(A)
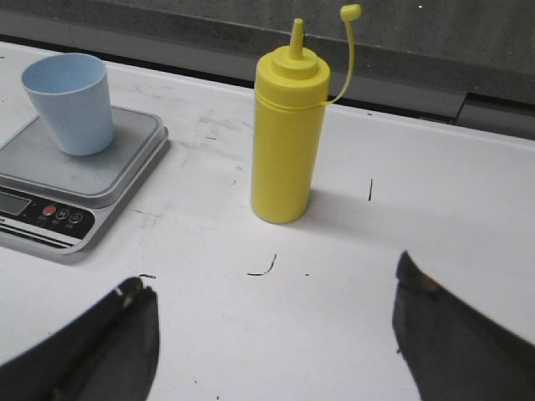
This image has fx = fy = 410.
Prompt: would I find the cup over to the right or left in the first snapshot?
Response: left

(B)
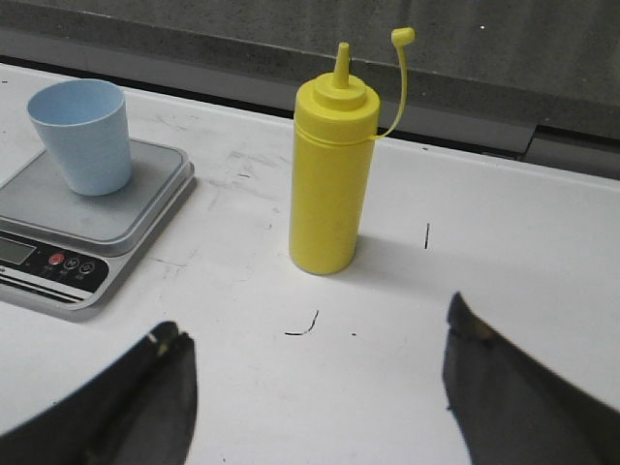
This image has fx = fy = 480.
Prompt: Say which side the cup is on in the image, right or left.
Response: left

